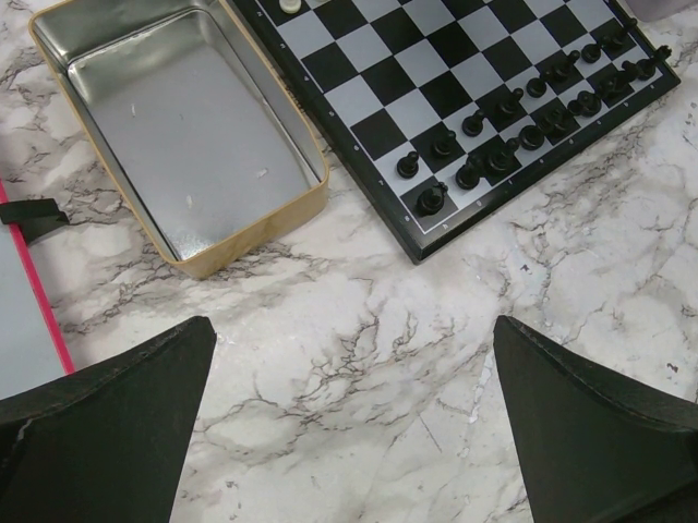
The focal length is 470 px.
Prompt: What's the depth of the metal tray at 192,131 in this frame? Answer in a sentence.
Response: From the viewpoint of this photo, the metal tray at 192,131 is 35.2 cm away.

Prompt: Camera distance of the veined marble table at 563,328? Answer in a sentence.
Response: The veined marble table at 563,328 sits 34.5 cm from the camera.

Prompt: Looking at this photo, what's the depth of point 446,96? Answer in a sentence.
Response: The z-distance from the camera to point 446,96 is 35.9 cm.

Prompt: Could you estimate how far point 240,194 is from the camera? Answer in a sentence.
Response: Looking through the camera, point 240,194 is about 34.4 cm away.

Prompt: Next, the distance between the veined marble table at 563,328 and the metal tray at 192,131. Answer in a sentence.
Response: The 3D distance between the veined marble table at 563,328 and the metal tray at 192,131 comes to 31.1 cm.

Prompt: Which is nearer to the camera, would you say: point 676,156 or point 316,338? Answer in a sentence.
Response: Between point 676,156 and point 316,338, the one that comes first in depth is point 316,338.

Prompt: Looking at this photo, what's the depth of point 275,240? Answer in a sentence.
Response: Point 275,240 sits 34.1 cm from the camera.

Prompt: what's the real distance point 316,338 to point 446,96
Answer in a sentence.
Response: The segment joining point 316,338 and point 446,96 has a length of 20.7 cm.

